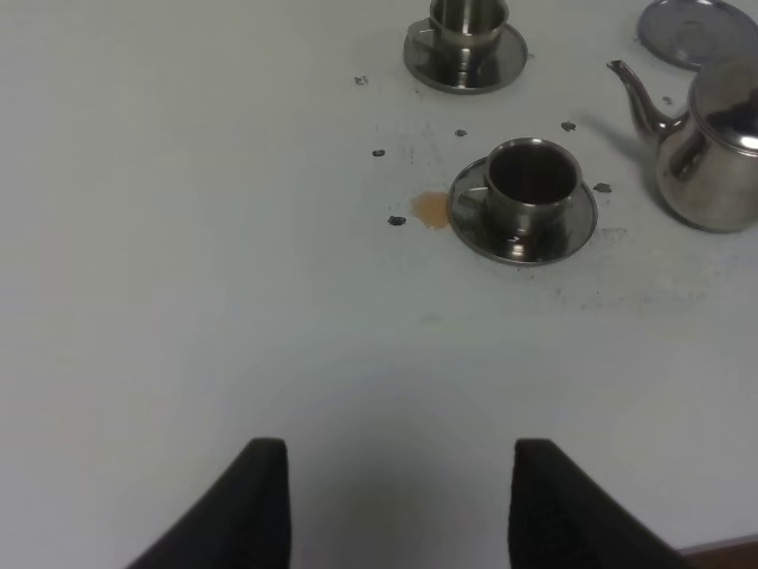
Prompt: Loading items starting from the right side of the image, is the teapot loaded after or before the orange tea stain?
Response: before

Prompt: To list the teapot ahead of the orange tea stain when naming things across the image from one edge to the other, which edge, right or left, do you begin at?
Response: right

Prompt: The saucer at pixel column 559, row 242 lands on which side, right or left, if the image is flipped top-to-bottom?
Response: right

